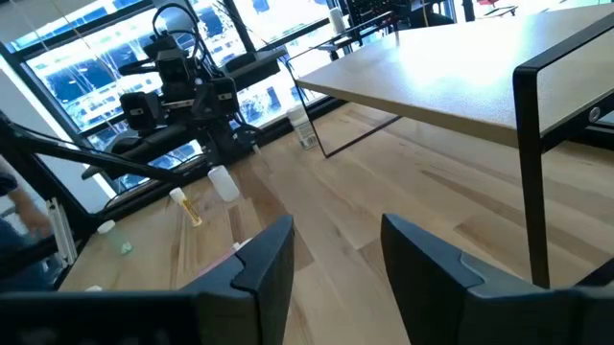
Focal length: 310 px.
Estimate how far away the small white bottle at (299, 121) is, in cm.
63.5
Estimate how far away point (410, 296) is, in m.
0.08
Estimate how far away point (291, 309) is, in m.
0.31
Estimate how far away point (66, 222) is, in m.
0.64
